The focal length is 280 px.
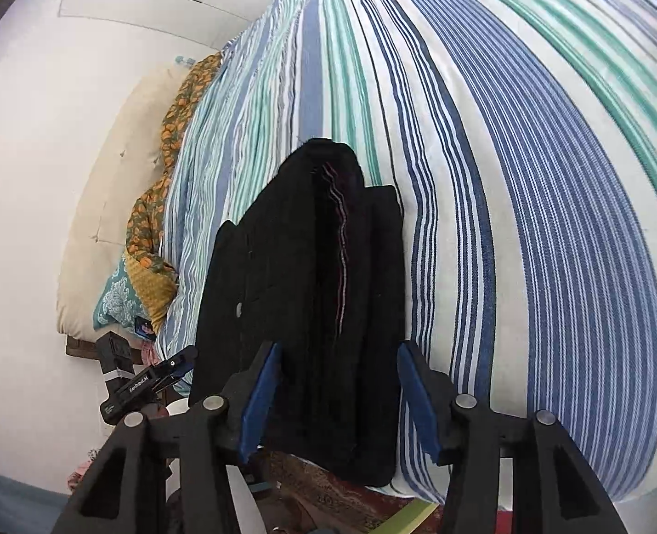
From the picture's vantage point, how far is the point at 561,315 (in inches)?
3.24

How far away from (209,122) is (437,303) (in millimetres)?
1043

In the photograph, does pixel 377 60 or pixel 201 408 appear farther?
pixel 377 60

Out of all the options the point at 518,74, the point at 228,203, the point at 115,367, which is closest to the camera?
the point at 518,74

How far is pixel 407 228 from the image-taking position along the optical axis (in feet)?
0.53

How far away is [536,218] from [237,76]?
105.6 cm

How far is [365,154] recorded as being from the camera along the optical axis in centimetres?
21.7

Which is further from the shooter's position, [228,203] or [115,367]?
[228,203]

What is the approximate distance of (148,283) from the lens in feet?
2.44

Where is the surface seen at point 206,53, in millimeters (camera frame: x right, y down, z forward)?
(-1019, -1762, 1673)

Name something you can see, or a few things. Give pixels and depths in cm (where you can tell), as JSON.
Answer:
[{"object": "pants", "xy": [314, 289]}, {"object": "orange floral cloth", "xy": [167, 179], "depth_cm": 92.7}, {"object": "cream pillow", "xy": [102, 197], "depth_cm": 94.8}]

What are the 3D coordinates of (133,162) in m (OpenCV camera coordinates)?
(-0.934, -0.504, 1.048)

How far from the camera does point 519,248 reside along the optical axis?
105 millimetres

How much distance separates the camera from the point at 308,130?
0.30m

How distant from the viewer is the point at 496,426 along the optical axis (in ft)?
0.20

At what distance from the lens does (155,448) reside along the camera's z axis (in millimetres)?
61

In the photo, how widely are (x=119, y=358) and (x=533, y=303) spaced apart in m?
0.44

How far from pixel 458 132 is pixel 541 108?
0.188 ft
